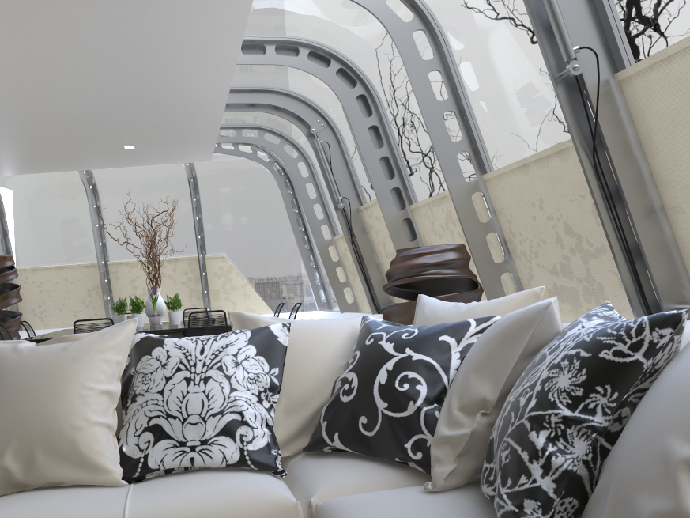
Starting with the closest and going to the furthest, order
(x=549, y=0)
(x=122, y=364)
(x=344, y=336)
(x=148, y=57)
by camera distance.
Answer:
(x=122, y=364)
(x=344, y=336)
(x=549, y=0)
(x=148, y=57)

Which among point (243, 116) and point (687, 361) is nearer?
point (687, 361)

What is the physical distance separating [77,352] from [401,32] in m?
3.40

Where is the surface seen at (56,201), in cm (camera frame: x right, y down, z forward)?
(-448, -90, 1084)

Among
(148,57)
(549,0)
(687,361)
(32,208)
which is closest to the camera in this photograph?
(687,361)

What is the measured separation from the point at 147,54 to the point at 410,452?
14.0ft

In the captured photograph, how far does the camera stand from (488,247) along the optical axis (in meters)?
4.84

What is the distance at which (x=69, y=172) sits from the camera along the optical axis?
10553mm

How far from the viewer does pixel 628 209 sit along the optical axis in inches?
129

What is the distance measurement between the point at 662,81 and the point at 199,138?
6008 millimetres

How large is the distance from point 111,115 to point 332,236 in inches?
134

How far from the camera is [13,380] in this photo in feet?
7.00

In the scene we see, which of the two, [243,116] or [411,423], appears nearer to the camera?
[411,423]

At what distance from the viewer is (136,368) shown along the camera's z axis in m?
2.30

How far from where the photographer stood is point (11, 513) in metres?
1.83

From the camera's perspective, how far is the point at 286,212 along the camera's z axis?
35.9ft

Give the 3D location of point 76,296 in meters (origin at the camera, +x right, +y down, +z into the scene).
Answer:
(-4.28, 0.59, 11.13)

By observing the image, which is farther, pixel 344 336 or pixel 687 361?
pixel 344 336

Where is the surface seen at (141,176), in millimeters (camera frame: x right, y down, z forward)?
(-3105, -1256, 10682)

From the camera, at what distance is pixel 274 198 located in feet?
35.7

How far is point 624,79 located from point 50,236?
9.76 m

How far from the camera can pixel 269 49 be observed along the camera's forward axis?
614cm

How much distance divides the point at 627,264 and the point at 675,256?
0.21 m
